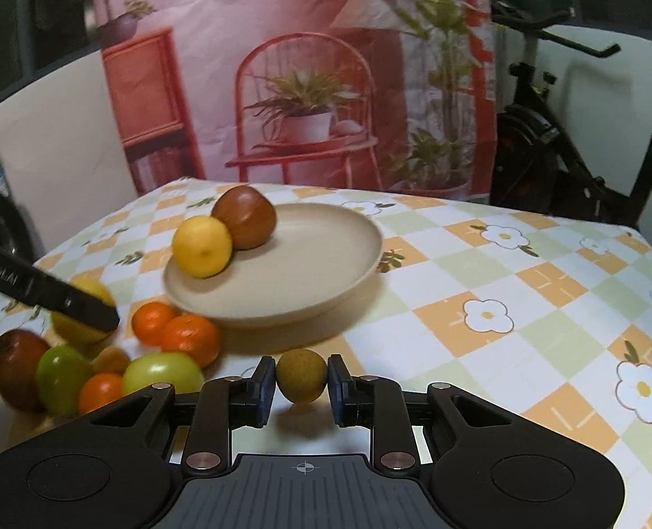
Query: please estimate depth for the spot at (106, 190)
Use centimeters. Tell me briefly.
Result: In camera coordinates, the spot at (106, 190) has a depth of 103.0 cm.
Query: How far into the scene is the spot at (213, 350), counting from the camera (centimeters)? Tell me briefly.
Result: Looking through the camera, the spot at (213, 350) is about 19.3 cm away.
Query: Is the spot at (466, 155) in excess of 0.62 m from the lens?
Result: yes
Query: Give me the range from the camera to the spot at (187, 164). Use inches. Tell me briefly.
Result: The estimated depth of the spot at (187, 164) from the camera is 32.7 in.
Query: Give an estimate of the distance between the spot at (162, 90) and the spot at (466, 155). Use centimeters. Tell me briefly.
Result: The real-world distance between the spot at (162, 90) and the spot at (466, 155) is approximately 100.3 cm.
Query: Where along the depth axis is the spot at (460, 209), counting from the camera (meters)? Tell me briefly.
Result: In camera coordinates, the spot at (460, 209) has a depth of 0.388 m.
